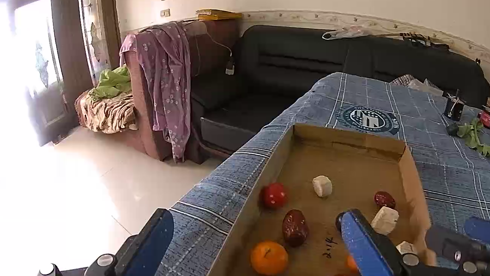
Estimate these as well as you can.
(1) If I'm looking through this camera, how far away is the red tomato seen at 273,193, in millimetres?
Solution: ~269 millimetres
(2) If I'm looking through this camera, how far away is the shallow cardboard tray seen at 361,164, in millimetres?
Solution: ~345 millimetres
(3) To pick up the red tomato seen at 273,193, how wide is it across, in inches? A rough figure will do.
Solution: ~1 inch
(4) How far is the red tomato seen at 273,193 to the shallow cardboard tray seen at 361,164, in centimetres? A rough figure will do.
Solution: ~17 centimetres
